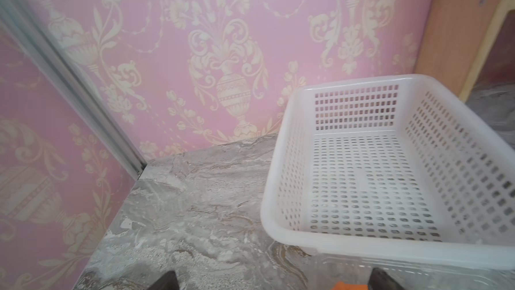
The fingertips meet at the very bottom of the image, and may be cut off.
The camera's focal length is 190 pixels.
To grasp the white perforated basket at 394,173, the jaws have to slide right.
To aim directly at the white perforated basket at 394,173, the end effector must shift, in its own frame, down.
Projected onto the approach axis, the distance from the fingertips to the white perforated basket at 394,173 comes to 246 mm.
